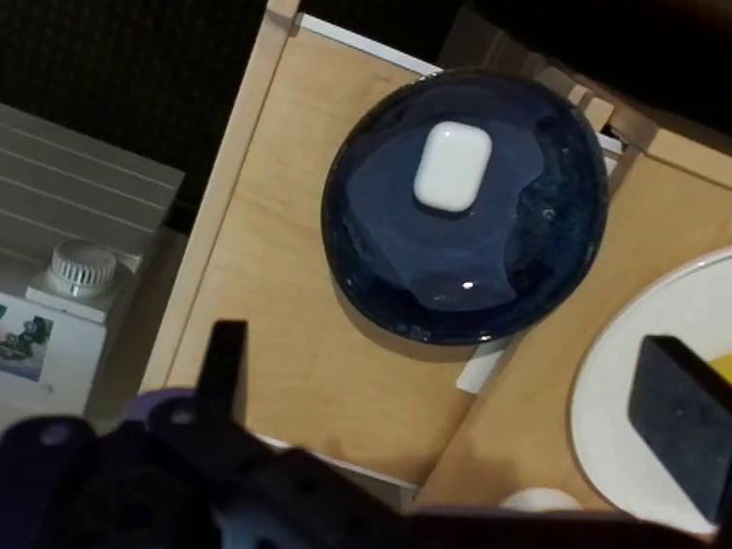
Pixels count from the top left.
### In the actual world, the spot at (455, 438) is how far from the small white block at (453, 168)?
Options: 33.1 cm | 23.4 cm
23.4 cm

### Depth of the small white block at (453, 168) from the viewer?
Options: 21.8 cm | 75.0 cm | 49.7 cm | 32.9 cm
49.7 cm

### depth of the spot at (455, 438)
Options: 60.1 cm | 123.9 cm
60.1 cm

### What's the depth to the spot at (85, 150)?
Options: 40.2 cm | 25.4 cm | 63.7 cm | 101.0 cm
101.0 cm

### What's the depth to the spot at (592, 395)?
Options: 102.9 cm | 56.8 cm | 31.3 cm | 17.3 cm
56.8 cm

